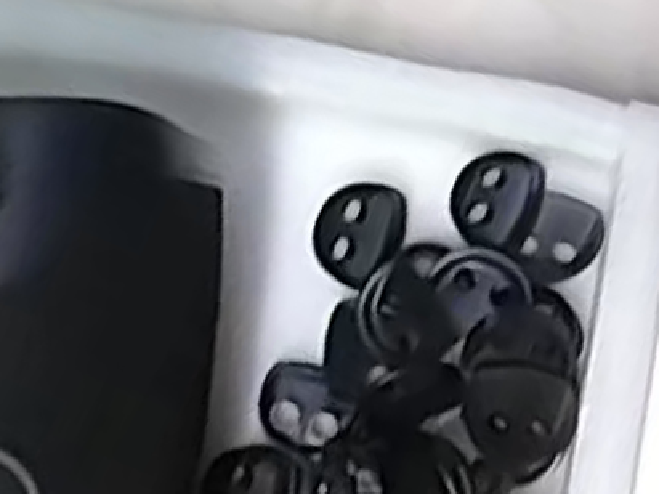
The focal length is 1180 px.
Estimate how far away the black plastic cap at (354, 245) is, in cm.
39.9
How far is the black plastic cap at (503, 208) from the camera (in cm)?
40.3
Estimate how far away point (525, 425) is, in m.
0.37
